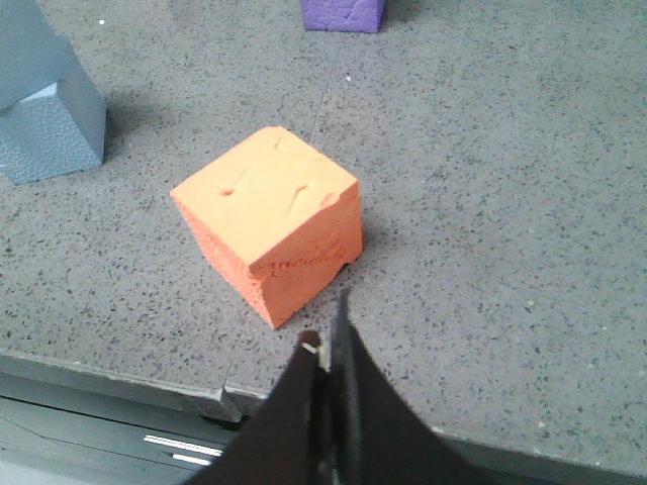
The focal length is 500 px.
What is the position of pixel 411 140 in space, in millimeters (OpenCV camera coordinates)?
(57, -56, 312)

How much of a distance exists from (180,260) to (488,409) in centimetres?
17.2

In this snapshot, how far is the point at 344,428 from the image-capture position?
0.268ft

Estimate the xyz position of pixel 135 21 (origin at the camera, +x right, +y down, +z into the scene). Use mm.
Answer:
(-158, -180, 432)

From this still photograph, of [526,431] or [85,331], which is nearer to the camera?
[526,431]

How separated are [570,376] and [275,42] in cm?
30.8

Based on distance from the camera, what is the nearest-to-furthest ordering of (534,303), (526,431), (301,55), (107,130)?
1. (526,431)
2. (534,303)
3. (107,130)
4. (301,55)

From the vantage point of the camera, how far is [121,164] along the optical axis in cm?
32.7

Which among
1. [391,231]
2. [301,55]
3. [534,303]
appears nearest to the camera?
[534,303]

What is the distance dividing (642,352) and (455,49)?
23.8 centimetres

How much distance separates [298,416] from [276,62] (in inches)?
13.31

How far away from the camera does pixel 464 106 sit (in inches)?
12.85

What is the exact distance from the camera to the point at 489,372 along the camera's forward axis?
0.222 meters

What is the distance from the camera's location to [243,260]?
19.8 centimetres

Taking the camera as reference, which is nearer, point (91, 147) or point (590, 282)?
point (590, 282)

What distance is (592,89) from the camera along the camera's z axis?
323 mm

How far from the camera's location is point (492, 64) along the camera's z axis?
349 mm

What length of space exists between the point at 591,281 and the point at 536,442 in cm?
8.5

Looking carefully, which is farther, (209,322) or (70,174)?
(70,174)

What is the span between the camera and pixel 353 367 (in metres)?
0.092

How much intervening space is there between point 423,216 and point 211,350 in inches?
5.21

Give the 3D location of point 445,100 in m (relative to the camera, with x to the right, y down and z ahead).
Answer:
(0.083, -0.086, 0.332)

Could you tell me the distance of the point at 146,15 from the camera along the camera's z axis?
0.436 m
